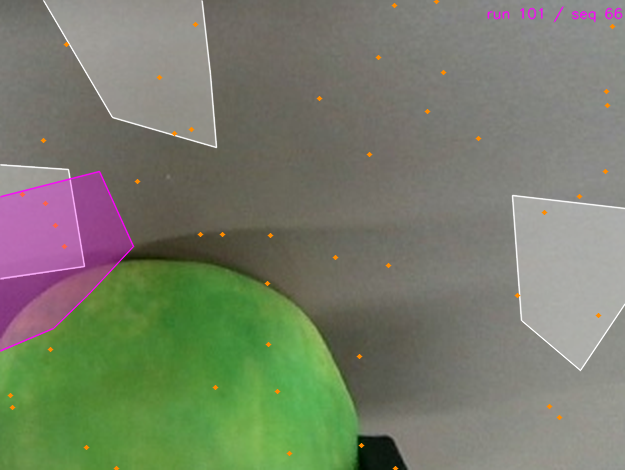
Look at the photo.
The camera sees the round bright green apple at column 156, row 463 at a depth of 12 centimetres.
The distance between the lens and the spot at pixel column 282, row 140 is 15 centimetres.
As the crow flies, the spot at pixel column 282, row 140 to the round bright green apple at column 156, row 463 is 7 centimetres.
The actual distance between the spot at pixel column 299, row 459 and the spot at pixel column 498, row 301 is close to 7 centimetres.
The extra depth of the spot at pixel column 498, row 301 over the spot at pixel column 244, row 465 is 6 centimetres.
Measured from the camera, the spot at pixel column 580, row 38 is 15 centimetres away.
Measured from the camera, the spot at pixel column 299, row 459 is 13 centimetres away.
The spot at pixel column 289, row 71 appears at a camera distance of 15 centimetres.
